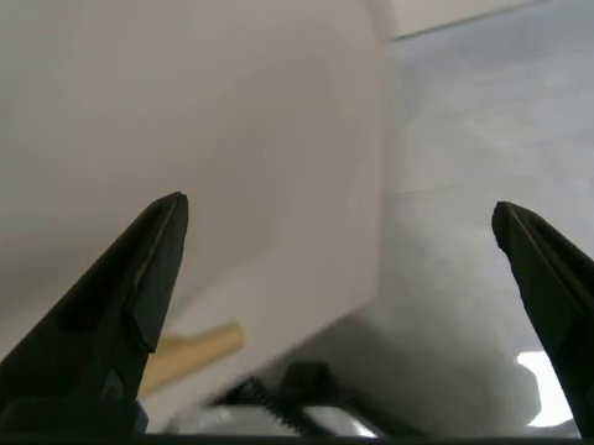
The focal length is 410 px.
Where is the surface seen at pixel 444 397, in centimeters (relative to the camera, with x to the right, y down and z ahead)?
(24.4, 28.8, 65.3)

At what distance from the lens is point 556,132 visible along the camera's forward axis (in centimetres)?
60.6

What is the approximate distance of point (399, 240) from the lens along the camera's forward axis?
2.269ft

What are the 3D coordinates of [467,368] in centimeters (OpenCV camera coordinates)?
(27.6, 23.8, 64.2)

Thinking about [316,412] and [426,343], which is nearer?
[316,412]

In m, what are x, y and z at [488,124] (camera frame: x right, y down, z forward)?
(0.312, -0.160, 0.643)

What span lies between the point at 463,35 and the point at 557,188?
0.294 metres

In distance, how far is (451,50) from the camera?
665 millimetres

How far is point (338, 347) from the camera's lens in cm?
72.8

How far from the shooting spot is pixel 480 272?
0.639 metres

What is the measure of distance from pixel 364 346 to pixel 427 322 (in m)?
0.120

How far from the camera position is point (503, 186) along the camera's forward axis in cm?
63.2

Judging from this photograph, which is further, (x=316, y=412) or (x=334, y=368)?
(x=334, y=368)

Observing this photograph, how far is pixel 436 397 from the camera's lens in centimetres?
65.9

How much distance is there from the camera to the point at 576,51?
60.1 centimetres

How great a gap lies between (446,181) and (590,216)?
217 millimetres

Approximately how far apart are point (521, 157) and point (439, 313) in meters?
0.283

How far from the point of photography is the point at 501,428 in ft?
2.046

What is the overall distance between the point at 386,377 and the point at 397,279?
17.1cm

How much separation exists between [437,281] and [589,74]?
395 millimetres
